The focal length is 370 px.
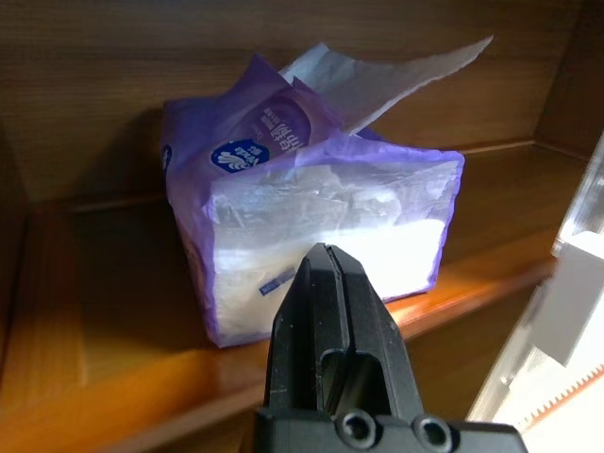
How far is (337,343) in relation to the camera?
7.1 centimetres

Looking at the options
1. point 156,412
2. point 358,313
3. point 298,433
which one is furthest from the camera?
point 156,412

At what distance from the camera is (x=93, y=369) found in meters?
0.124

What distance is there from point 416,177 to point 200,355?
3.71 inches

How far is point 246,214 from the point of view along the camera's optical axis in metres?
0.109

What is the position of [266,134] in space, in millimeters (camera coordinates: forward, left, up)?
(149, 14, 37)

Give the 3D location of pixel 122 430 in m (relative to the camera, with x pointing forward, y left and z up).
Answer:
(0.103, 0.051, -0.057)

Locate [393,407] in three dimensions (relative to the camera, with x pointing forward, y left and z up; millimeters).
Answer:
(64, -16, -31)

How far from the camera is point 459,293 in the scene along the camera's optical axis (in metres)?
0.170

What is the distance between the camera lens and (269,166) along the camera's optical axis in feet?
0.351

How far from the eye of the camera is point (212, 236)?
0.109 m

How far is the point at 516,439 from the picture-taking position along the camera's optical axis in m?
0.063

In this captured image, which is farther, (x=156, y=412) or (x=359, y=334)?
(x=156, y=412)

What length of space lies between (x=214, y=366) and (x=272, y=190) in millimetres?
61

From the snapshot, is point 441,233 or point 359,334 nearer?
point 359,334

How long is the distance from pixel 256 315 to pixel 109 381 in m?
0.051

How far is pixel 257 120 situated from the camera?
15.9cm

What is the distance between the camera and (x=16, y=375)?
12.2 centimetres

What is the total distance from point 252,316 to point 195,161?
58 millimetres

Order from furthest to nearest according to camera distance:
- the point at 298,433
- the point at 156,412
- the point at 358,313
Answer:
the point at 156,412, the point at 358,313, the point at 298,433

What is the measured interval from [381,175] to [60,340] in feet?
0.423

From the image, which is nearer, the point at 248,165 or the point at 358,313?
the point at 358,313
